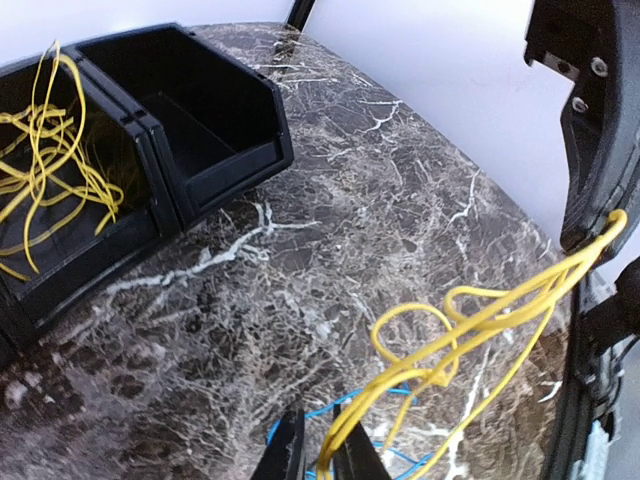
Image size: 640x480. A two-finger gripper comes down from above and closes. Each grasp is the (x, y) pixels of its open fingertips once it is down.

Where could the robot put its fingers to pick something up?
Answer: [[481, 381], [497, 406]]

